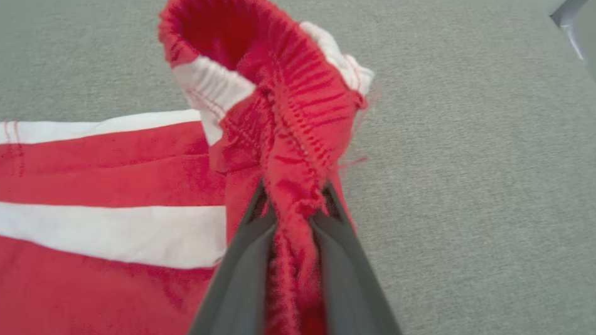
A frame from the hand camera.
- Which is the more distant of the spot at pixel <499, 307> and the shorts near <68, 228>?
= spot at pixel <499, 307>
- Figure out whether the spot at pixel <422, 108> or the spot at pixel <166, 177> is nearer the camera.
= spot at pixel <166, 177>
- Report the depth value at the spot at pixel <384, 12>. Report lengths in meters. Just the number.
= 0.273
